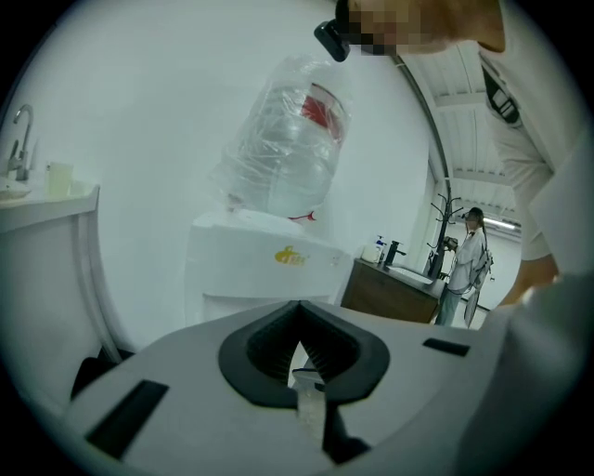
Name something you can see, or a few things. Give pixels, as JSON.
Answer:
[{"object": "person", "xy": [461, 265]}]

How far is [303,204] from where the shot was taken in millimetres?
279

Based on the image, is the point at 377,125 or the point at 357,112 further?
the point at 377,125

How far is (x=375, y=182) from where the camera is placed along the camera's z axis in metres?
0.743

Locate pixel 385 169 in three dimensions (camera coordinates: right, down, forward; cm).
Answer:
(57.0, -43.5, 77.9)

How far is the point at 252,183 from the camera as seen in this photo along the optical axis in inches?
9.36

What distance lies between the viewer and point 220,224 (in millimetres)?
166

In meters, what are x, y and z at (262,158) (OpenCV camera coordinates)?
(-0.062, -0.134, 0.219)

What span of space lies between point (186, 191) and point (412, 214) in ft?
5.532

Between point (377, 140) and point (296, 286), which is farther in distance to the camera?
point (377, 140)

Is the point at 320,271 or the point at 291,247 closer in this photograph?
the point at 291,247

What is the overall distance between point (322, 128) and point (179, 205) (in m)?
0.424

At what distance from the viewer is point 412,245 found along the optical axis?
1.338 meters

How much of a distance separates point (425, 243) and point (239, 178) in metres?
2.416

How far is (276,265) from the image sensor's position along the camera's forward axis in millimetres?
205

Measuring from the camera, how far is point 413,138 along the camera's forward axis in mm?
974

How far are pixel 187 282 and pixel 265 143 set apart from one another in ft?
0.807

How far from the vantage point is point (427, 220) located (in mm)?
1607
